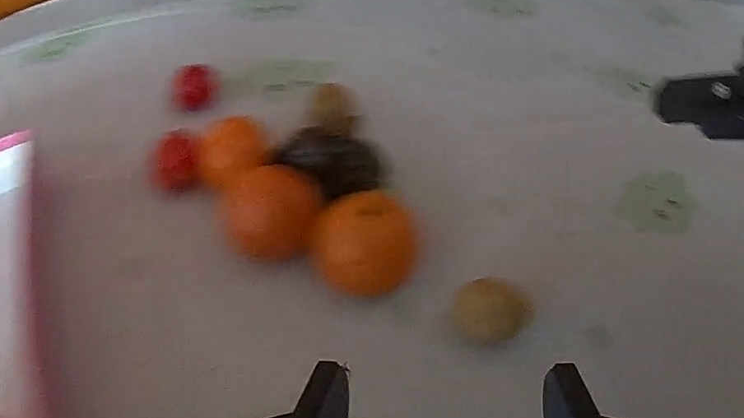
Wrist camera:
Question: Viewing this image upside down (turned, not mirrored), which side of the red tomato seen at column 193, row 81 is the small tan round fruit seen at column 490, row 311 on, left or right?
Answer: Left

Question: Which direction, right or left as seen by the camera, moves the dark round fruit seen at column 345, row 166 horizontally farther from the small tan round fruit seen at column 490, row 311?
Answer: Left

Question: To centre the red tomato seen at column 193, row 81 in view, should the wrist camera pan left or right?
Answer: Left

Question: If a waterline drawn on the image rose steadily from its bottom edge, which of the red tomato seen at column 193, row 81 or the small tan round fruit seen at column 490, row 311 would it reach last?
Answer: The red tomato

